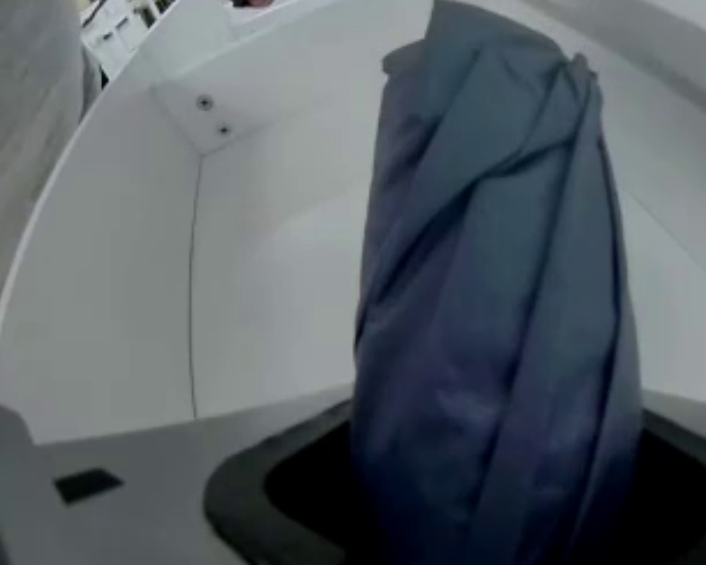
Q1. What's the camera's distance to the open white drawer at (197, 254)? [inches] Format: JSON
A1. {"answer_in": 10.9}

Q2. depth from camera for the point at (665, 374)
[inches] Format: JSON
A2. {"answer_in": 4.4}

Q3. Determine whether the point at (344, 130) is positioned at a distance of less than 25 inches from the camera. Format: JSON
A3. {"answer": true}

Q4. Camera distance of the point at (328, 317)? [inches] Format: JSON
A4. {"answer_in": 8.0}

